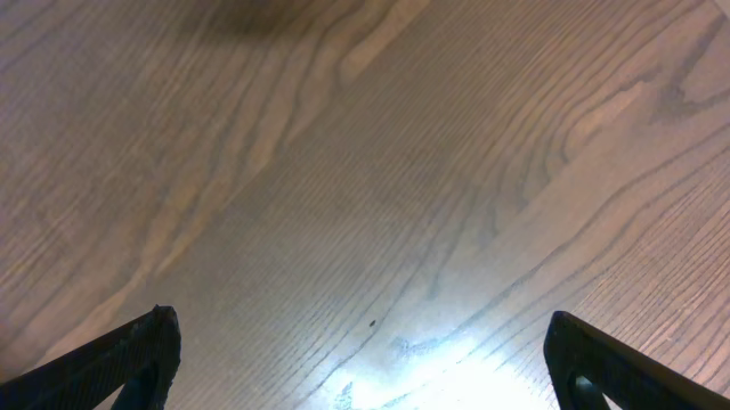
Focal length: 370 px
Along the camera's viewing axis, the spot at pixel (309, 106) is 304 millimetres out.
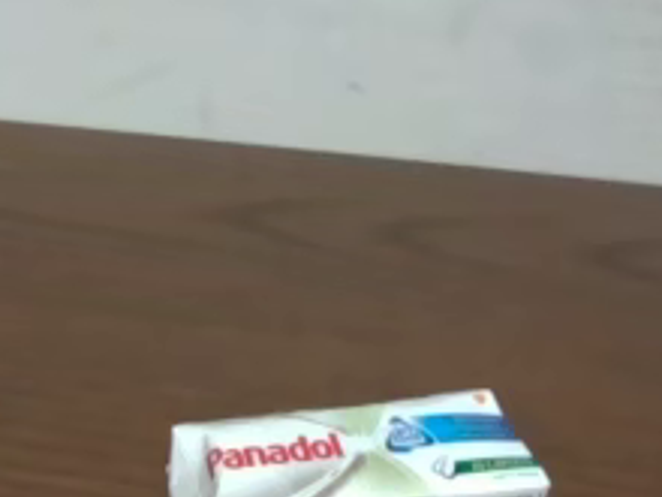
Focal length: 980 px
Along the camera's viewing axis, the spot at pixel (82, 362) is 403 millimetres out.
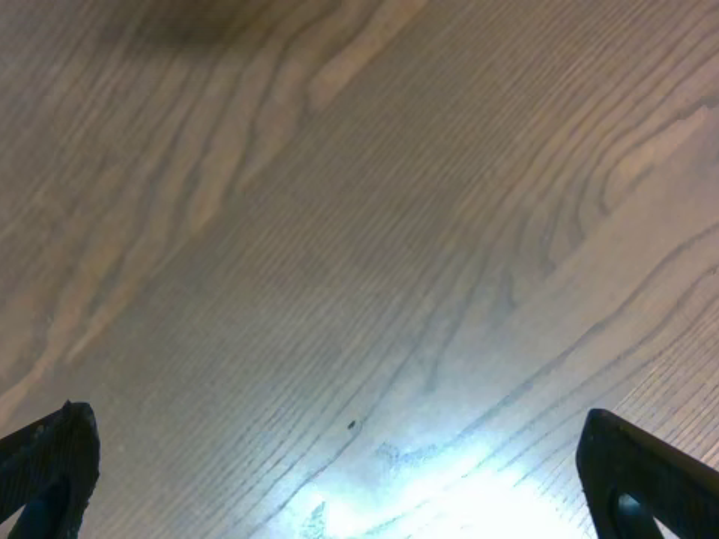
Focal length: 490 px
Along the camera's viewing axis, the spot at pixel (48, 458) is 77 millimetres out.
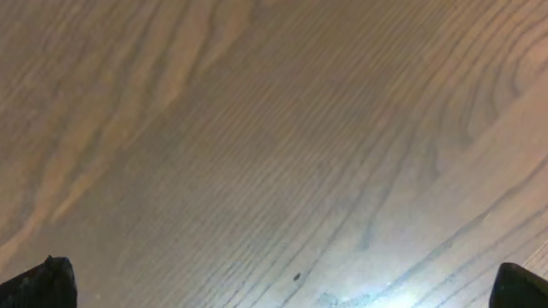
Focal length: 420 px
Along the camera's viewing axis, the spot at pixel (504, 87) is 312 millimetres out.
